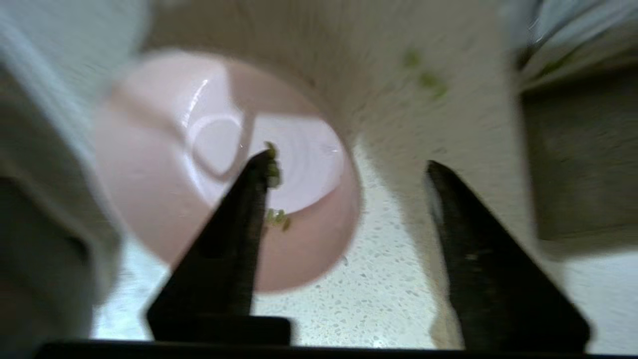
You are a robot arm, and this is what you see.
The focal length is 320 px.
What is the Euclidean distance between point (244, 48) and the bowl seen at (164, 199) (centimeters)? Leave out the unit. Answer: 10.3
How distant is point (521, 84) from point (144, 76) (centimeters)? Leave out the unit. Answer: 19.3
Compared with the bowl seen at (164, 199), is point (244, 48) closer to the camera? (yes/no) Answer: yes
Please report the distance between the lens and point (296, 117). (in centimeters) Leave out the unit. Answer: 17.7
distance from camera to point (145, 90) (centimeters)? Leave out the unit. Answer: 16.6
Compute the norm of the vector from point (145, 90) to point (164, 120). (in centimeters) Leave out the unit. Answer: 1.9
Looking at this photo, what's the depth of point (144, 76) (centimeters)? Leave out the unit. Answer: 16.0
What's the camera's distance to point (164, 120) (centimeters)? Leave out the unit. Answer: 18.1
